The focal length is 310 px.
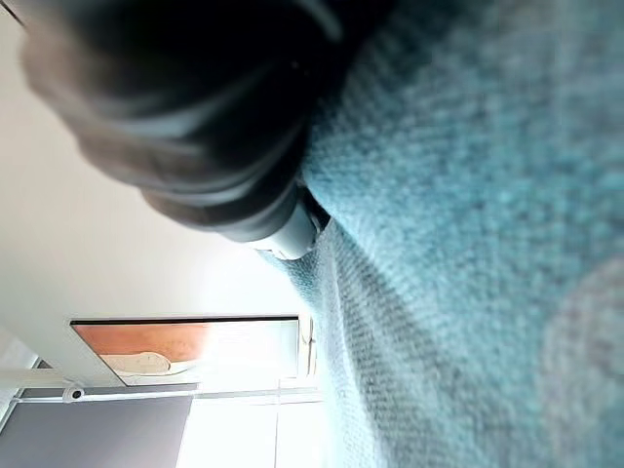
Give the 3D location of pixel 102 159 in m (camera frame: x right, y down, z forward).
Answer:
(-0.039, -0.018, 0.062)

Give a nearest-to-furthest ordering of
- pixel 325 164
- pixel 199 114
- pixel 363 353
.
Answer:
pixel 199 114
pixel 325 164
pixel 363 353

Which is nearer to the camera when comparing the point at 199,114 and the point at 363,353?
the point at 199,114

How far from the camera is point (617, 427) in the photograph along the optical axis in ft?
0.150

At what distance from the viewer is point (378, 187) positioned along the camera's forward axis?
0.068 metres

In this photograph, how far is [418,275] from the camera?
0.251 feet

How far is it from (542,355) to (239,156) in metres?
0.068

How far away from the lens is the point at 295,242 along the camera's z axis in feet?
0.351

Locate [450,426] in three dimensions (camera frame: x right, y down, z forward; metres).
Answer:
(0.039, 0.045, 0.078)

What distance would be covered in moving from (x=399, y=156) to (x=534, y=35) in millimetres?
26

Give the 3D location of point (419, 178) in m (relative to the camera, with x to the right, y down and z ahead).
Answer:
(0.024, -0.014, 0.060)

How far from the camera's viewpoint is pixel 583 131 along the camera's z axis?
47 mm

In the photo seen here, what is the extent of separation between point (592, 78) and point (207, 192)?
7.2 cm

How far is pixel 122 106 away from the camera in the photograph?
0.055m

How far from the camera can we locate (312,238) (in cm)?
11.4

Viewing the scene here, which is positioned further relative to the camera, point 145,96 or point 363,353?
point 363,353

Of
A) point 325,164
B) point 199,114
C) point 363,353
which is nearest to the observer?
point 199,114

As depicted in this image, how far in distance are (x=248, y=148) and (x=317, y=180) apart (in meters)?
0.023

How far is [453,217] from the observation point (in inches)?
2.48

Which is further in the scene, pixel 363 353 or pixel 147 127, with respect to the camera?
pixel 363 353

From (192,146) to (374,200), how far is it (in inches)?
1.60

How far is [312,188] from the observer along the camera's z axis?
8.3 cm
